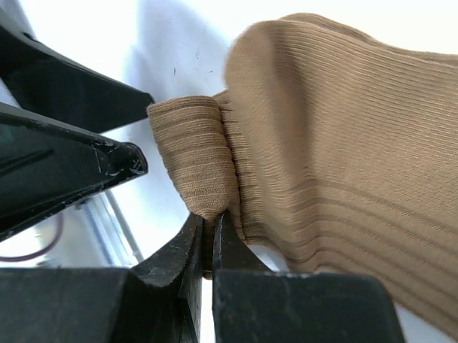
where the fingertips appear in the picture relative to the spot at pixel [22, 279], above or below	above
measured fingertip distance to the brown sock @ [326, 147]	6.9 cm
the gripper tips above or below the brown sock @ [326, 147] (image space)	below
